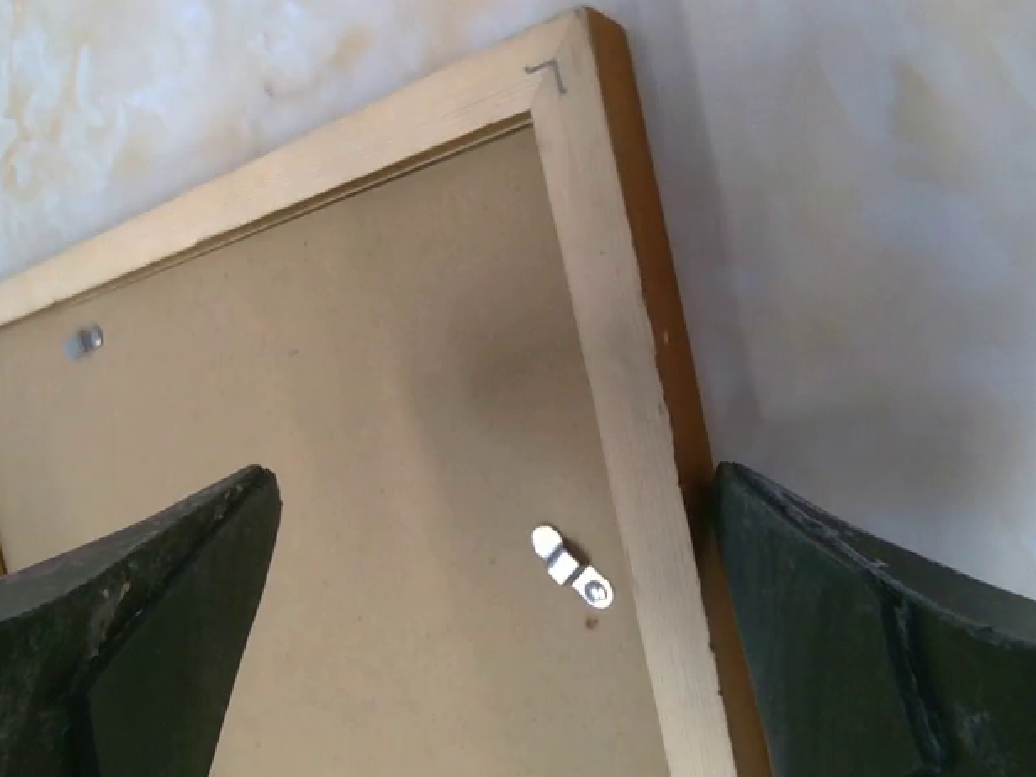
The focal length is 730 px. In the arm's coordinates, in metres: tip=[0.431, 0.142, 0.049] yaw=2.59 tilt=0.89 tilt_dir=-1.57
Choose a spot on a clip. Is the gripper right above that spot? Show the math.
Clip: pixel (572, 565)
Going straight down, the gripper lands at: (549, 456)
Gap right in the picture ≈ 0.007 m
Gap up in the picture ≈ -0.025 m
Picture right, in the arm's axes = (cos(yaw), sin(yaw)) = (cos(2.59), sin(2.59)) = (-0.852, 0.524)
Picture up, in the arm's axes = (-sin(yaw), cos(yaw)) = (-0.524, -0.852)
Move = gap right × picture right + gap up × picture up = 0.007 × (-0.852, 0.524) + (-0.025) × (-0.524, -0.852) = (0.007, 0.025) m
New position = tip + move = (0.431, 0.142) + (0.007, 0.025) = (0.438, 0.167) m
Length of the move = √(0.007² + 0.025²) = 0.026 m
Lined up (within 0.02 m)? 0.026 ≥ 0.02, so no
